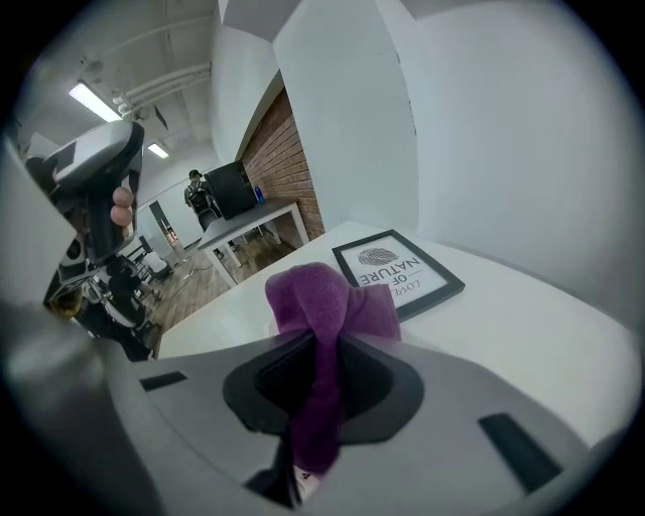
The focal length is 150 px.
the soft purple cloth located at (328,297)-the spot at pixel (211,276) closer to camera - the soft purple cloth located at (328,297)
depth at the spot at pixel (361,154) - 0.321 m
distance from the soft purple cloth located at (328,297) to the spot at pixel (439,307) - 0.173 m
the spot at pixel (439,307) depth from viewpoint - 0.172 m
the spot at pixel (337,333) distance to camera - 0.098 m
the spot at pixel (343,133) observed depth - 0.323 m
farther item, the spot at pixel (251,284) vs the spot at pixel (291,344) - the spot at pixel (251,284)
